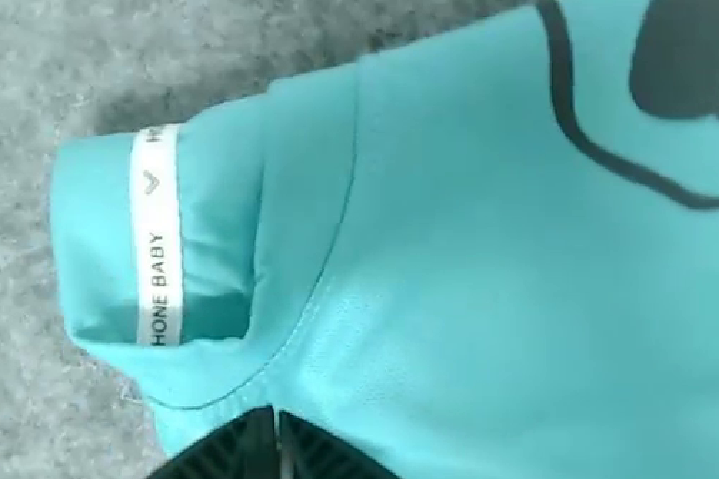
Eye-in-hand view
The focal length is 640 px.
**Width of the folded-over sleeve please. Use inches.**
2.6 inches

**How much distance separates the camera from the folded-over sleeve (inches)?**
5.7 inches

